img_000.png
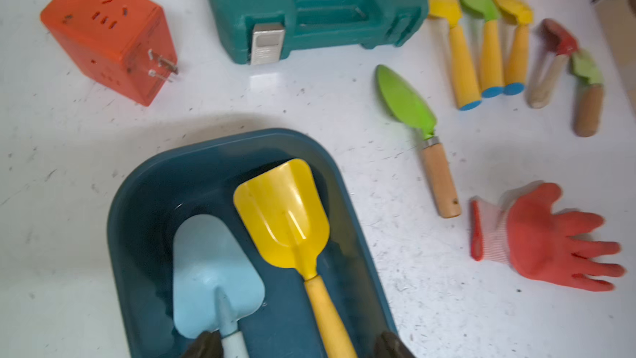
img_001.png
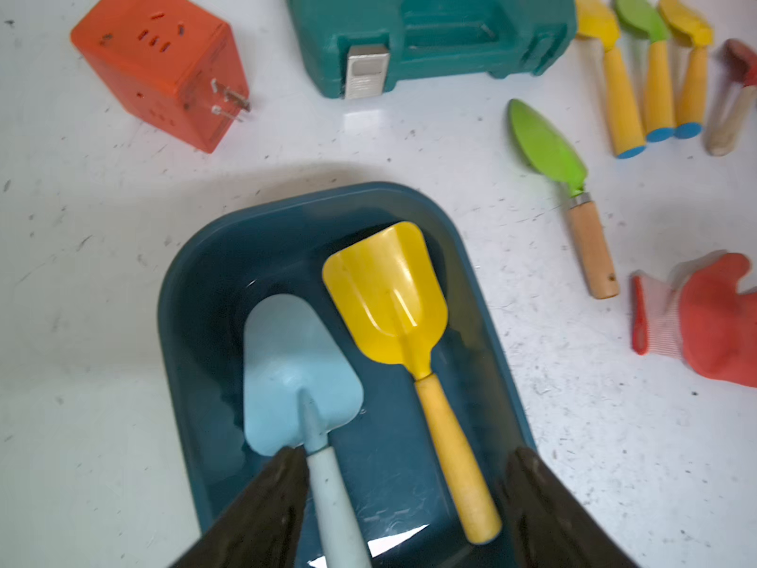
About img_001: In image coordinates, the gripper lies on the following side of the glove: left.
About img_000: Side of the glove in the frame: right.
